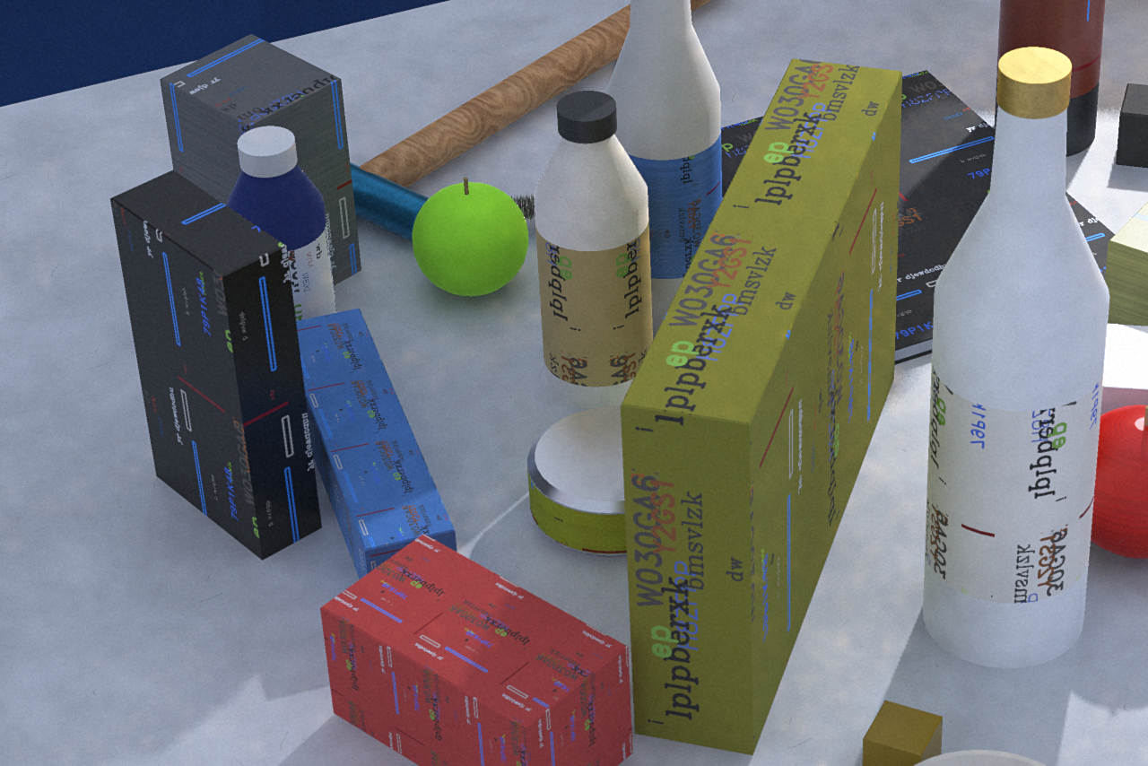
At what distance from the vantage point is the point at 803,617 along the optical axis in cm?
136.4

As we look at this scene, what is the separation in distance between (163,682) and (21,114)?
551 millimetres

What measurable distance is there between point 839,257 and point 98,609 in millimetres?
400

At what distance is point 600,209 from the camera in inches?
56.69

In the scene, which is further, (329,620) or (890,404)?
(890,404)

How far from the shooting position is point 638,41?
1470mm

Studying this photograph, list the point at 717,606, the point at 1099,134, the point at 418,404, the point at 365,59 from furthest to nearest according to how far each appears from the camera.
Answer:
the point at 365,59 > the point at 1099,134 > the point at 418,404 > the point at 717,606

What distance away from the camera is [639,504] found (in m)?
1.227

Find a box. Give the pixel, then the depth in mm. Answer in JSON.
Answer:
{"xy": [219, 361], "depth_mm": 1362}

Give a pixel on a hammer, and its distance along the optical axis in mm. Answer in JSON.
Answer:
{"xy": [479, 123], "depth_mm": 1713}

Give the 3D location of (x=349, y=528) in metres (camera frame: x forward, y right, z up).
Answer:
(1.403, -0.110, -0.071)

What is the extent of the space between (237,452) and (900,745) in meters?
0.357

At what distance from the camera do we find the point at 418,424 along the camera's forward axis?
4.943ft

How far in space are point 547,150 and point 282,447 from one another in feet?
1.279

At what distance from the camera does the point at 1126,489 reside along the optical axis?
135.1 centimetres

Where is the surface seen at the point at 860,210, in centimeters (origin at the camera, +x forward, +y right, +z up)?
(135.4, 13.6, 8.2)

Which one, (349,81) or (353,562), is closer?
(353,562)

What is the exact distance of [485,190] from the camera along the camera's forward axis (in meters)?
1.580

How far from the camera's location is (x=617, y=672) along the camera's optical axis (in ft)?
4.140
